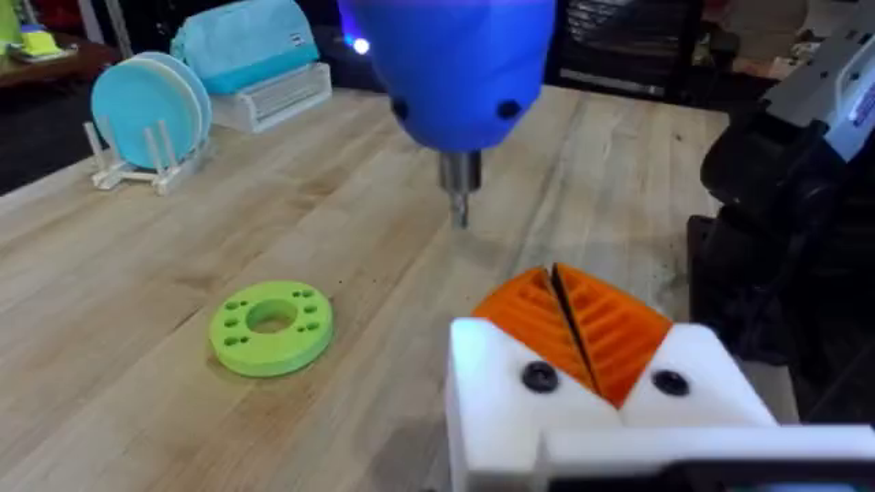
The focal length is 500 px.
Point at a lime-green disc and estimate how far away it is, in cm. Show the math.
Position in the image: (271, 325)
Opposite edges: (211, 329), (332, 329)
Size in pixels = 332 - 211 = 121 px
Actual size: about 8.9 cm
Depth = focal length * actual size / size in pixels = 500 * 8.9 / 121 = 36.8 cm
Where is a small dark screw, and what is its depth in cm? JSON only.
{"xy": [539, 373], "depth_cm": 11.9}
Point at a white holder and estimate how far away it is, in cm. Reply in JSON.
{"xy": [114, 171], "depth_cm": 57.0}
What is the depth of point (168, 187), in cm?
56.1
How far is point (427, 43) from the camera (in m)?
0.097
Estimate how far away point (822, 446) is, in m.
0.092
